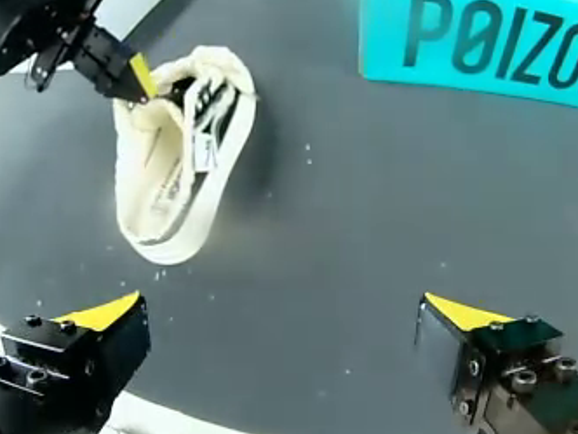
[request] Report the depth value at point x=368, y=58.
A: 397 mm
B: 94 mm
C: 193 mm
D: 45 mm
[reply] A: 397 mm
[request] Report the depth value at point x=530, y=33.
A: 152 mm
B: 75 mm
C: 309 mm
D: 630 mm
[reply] C: 309 mm
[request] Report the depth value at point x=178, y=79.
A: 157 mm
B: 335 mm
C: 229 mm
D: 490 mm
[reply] B: 335 mm
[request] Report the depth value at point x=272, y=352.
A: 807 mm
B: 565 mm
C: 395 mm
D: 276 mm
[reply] D: 276 mm
